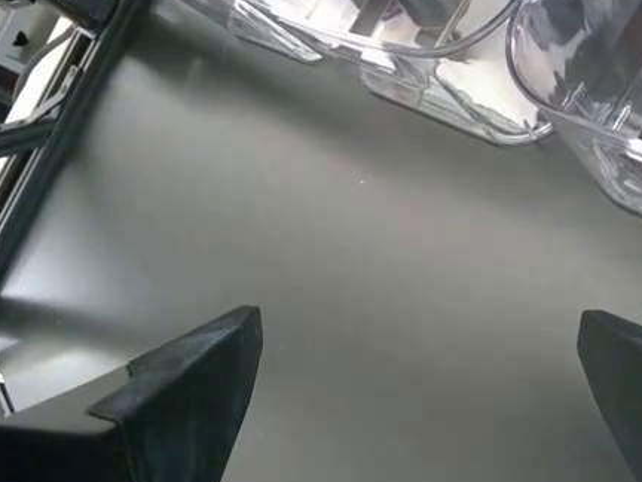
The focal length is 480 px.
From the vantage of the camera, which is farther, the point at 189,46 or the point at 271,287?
the point at 189,46

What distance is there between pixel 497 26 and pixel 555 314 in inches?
6.37

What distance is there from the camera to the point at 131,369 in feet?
0.252

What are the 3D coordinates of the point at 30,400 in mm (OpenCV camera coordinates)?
(-262, 145, 468)

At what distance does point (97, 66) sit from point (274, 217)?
33.4cm

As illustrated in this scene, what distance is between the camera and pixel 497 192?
24.5 cm

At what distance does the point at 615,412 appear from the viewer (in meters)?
0.087

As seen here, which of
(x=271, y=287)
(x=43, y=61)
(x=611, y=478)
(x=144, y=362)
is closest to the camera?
(x=144, y=362)

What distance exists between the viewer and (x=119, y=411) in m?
0.063

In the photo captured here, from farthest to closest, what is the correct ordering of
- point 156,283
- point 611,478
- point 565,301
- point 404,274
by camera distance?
1. point 156,283
2. point 404,274
3. point 565,301
4. point 611,478

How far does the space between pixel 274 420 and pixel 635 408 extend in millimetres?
244

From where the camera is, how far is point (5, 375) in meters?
0.509

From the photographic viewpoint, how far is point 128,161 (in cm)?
47.3

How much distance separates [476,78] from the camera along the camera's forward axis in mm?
269

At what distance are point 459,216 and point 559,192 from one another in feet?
0.171

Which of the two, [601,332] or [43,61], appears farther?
[43,61]

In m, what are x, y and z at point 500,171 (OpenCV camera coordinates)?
(0.095, -0.036, 0.246)

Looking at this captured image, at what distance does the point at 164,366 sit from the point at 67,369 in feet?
1.400

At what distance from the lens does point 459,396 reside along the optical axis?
0.759ft

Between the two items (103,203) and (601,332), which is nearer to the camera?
(601,332)

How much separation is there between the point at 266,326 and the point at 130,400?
0.837 ft

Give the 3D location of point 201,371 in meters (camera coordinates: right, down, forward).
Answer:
(-0.019, 0.021, 0.080)

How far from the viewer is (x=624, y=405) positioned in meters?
0.085
